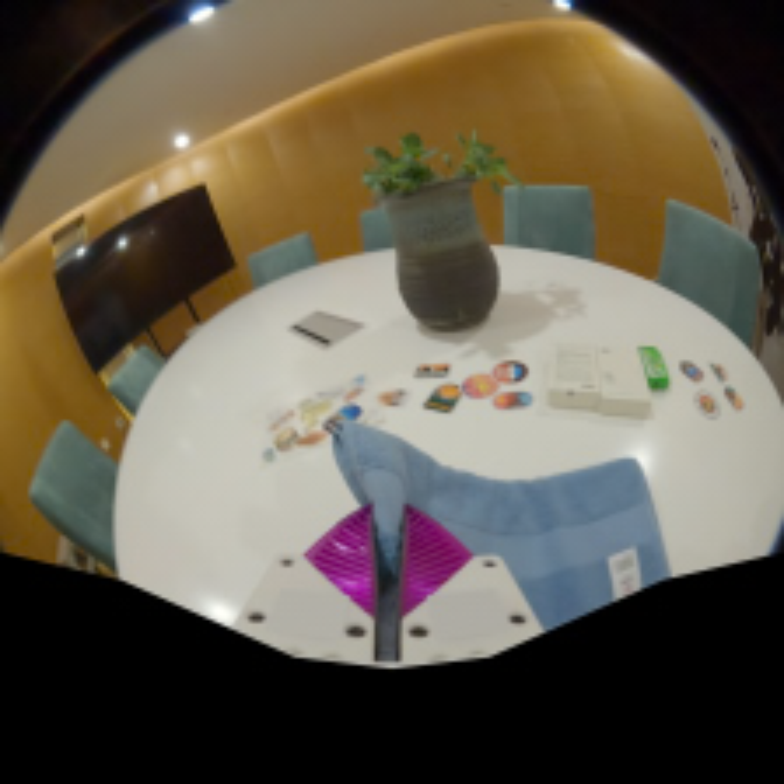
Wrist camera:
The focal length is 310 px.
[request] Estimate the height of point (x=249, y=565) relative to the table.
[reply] Its height is 0 millimetres.
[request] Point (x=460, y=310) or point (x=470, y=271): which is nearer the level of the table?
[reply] Point (x=460, y=310) is lower.
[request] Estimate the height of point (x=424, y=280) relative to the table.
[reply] Its height is 124 millimetres.
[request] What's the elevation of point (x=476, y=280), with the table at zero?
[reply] It's 105 millimetres up.
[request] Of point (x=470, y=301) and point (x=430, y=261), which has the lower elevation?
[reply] Point (x=470, y=301) is lower.
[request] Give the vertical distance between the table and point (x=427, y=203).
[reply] It's 258 millimetres up.
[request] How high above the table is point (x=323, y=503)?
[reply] Its height is 0 millimetres.
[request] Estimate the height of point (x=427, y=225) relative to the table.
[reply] Its height is 220 millimetres.
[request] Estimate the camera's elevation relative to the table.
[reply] The camera is at 288 millimetres.
